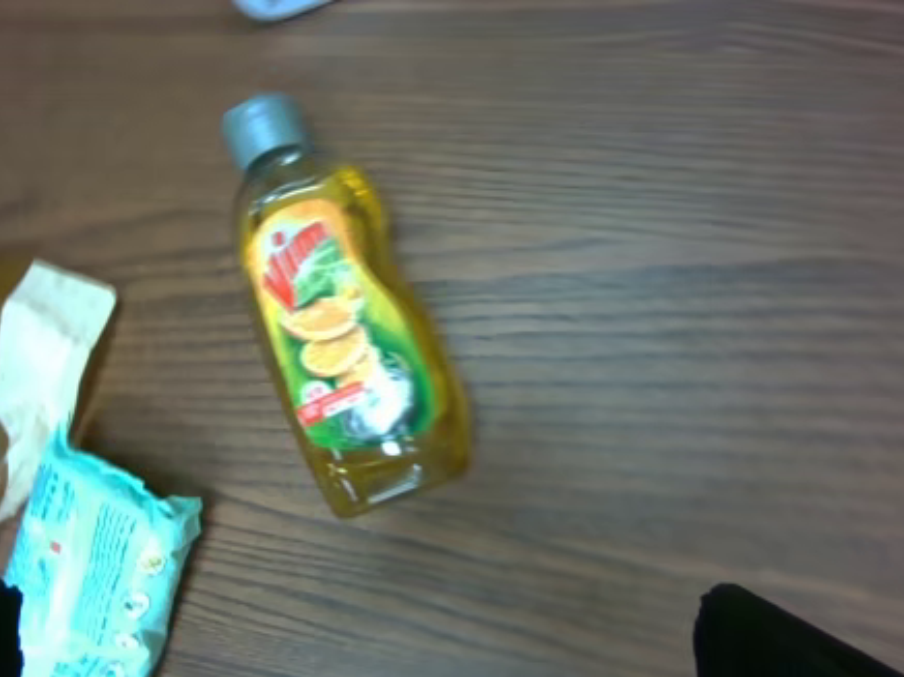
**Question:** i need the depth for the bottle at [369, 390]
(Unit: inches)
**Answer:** 9.1 inches

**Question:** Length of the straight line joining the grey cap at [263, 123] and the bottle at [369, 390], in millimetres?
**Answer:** 114 millimetres

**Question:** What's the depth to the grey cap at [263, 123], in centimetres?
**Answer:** 26.0 centimetres

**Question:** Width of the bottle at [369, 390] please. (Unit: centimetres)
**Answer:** 5.7 centimetres

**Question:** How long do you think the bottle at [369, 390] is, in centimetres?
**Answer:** 16.3 centimetres

